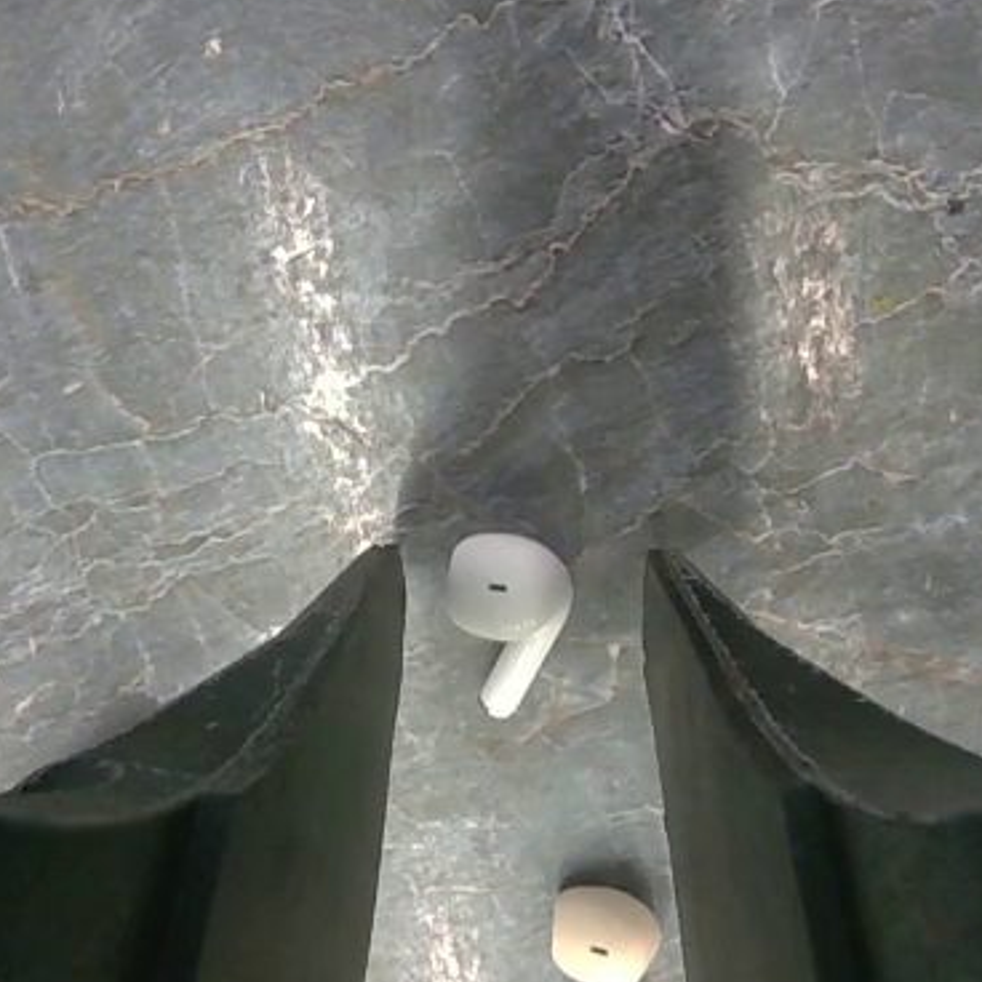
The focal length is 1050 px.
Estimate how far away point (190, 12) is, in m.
0.13
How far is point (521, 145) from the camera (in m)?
0.14
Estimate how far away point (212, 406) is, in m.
0.15
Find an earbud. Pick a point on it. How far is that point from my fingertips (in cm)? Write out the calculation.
Where the fingertips would meet: pixel (523, 575), depth ≈ 14.9 cm
Earbud: pixel (604, 927), depth ≈ 16.6 cm
Ahead = object depth - fingertip depth = 16.6 - 14.9 = 1.7 cm
Right of the fingertips ≈ 1.3 cm
Down from the fingertips ≈ 5.9 cm
Distance = √(ahead² + right² + down²) = √(1.7² + 1.3² + 5.9²) = 6.3 cm
